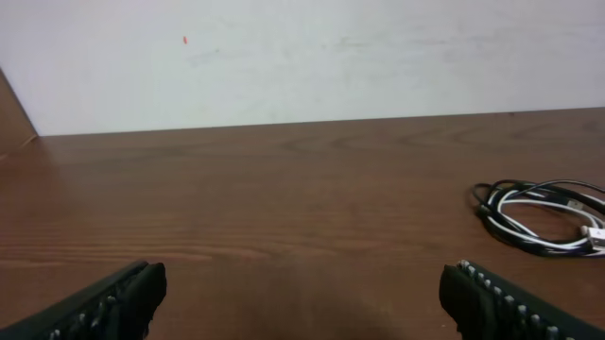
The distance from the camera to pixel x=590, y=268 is 28.9 cm.
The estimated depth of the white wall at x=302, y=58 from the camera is 55.4 cm.
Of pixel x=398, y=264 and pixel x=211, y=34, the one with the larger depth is pixel x=211, y=34.
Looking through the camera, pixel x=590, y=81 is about 58.2 cm away.
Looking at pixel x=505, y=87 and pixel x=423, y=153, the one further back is pixel x=505, y=87.
